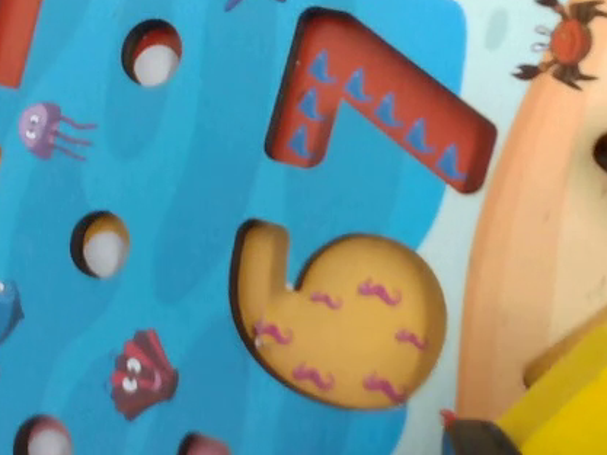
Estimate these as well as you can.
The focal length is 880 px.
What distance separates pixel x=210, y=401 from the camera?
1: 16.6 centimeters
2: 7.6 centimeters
1
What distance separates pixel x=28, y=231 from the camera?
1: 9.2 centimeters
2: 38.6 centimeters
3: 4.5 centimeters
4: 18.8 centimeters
4
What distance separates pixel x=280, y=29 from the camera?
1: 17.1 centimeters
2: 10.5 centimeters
1
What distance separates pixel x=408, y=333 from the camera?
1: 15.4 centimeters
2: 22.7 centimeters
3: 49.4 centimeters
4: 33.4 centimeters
1
